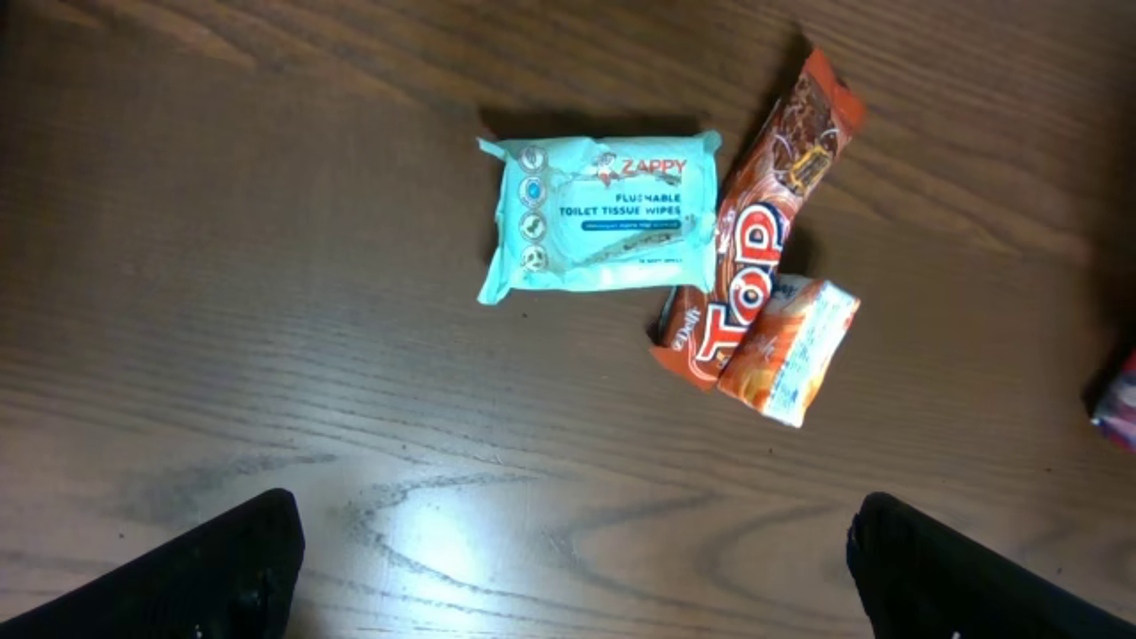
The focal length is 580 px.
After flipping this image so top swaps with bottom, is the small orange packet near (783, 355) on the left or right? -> Right
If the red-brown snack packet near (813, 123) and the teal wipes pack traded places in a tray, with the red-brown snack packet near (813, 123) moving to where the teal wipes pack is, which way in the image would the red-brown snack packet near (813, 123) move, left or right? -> Left
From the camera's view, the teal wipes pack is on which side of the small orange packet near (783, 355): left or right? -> Left
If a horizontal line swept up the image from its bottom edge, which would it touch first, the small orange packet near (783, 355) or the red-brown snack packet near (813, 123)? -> The small orange packet
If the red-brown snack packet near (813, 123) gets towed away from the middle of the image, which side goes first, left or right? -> Right
